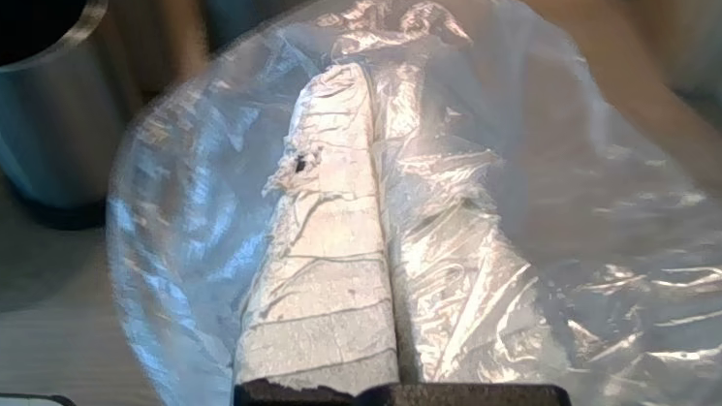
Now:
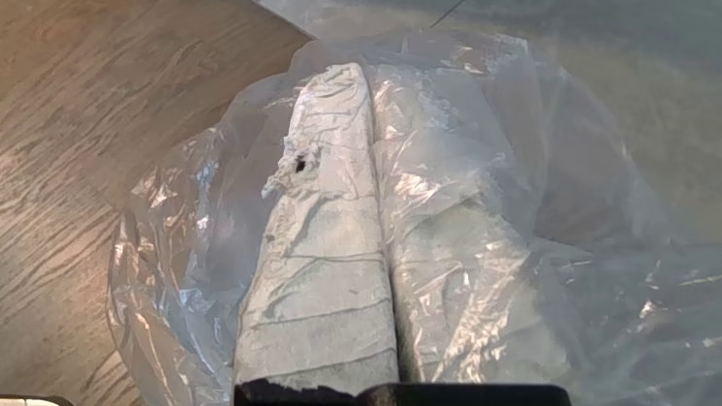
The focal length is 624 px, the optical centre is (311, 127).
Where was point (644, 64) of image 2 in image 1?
out of view
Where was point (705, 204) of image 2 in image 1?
out of view
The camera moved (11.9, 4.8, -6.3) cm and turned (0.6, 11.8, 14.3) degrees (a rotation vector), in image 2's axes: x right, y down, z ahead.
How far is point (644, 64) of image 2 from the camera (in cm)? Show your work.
Same point in image 1: out of view, so can't triangulate
Estimated depth ≈ 104.9 cm
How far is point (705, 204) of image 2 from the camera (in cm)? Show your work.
Same point in image 1: out of view, so can't triangulate
Estimated depth ≈ 87.6 cm
